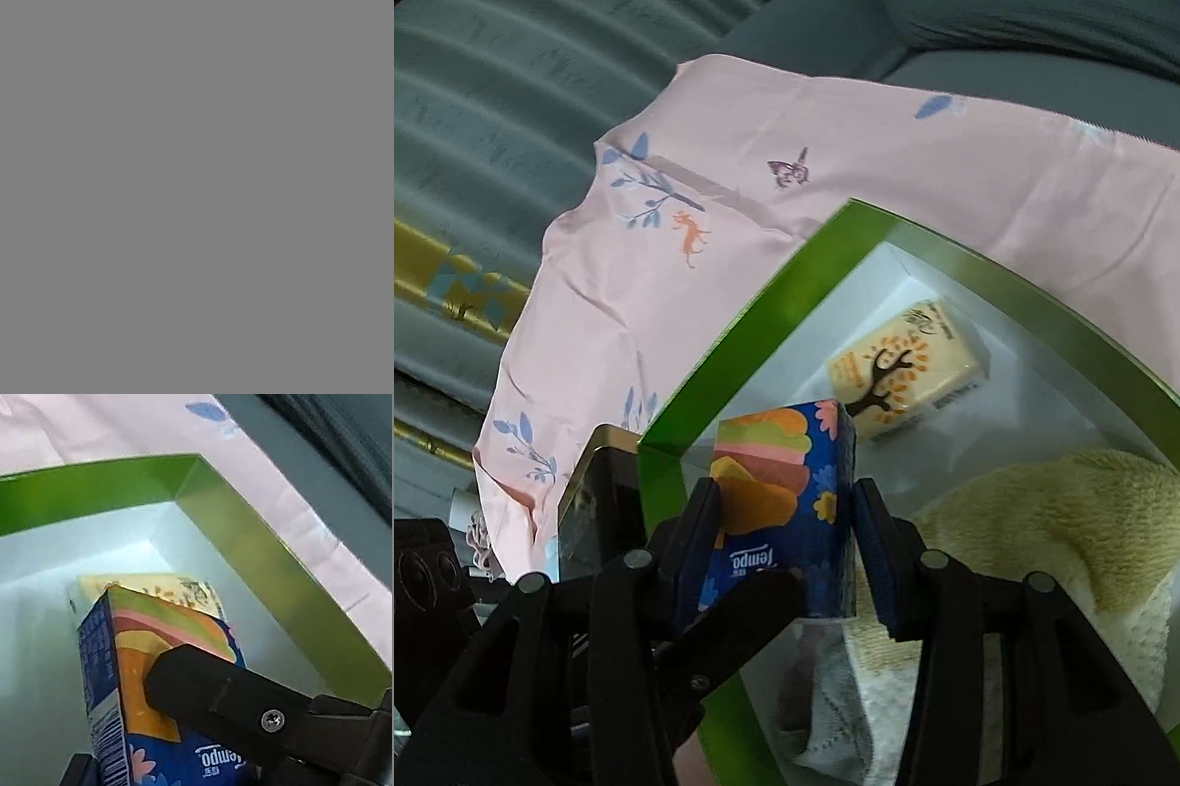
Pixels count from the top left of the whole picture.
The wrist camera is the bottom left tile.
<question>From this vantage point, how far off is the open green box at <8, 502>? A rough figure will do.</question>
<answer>about 17 centimetres</answer>
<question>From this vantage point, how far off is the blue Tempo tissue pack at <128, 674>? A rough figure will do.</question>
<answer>about 11 centimetres</answer>
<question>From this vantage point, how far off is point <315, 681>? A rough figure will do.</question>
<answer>about 23 centimetres</answer>
